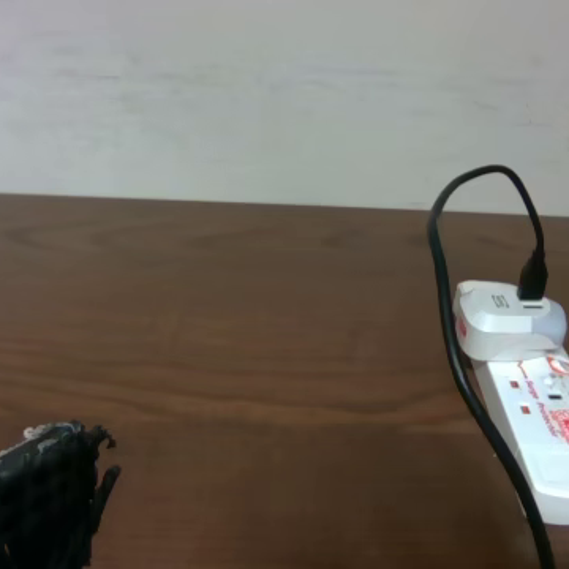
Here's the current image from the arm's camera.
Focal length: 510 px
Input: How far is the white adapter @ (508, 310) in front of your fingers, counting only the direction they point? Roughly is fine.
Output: about 23 cm
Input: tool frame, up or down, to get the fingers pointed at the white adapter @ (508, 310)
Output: down
